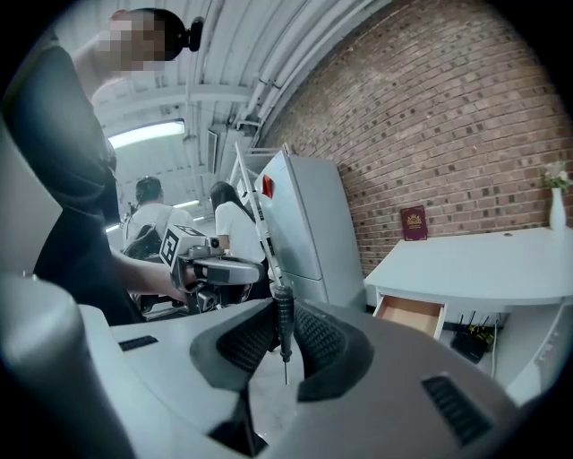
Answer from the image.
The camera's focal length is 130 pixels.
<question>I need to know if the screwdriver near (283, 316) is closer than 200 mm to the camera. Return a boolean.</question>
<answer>true</answer>
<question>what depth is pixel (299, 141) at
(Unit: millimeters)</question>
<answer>roughly 1332 mm</answer>
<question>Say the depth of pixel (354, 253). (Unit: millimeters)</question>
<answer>roughly 1026 mm</answer>
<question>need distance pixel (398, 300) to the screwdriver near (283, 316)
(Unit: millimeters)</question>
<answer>roughly 691 mm</answer>
